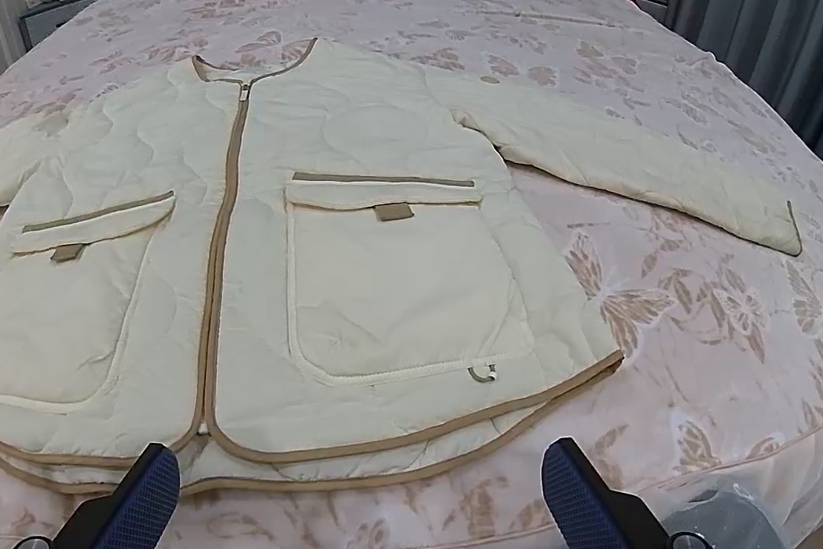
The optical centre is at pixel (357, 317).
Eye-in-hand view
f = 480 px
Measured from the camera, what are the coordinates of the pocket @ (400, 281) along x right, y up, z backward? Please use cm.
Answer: [2.6, 2.5, -32.9]
